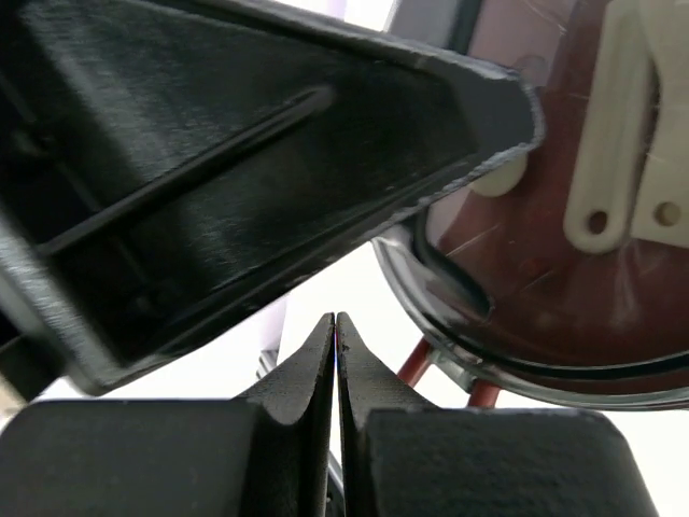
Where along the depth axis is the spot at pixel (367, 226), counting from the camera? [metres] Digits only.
0.069

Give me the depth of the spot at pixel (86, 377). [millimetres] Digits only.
62

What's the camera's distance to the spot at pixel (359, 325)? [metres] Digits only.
0.482

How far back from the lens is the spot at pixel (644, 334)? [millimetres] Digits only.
84

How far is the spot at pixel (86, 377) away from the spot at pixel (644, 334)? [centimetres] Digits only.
10.1

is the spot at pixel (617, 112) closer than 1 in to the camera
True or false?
false

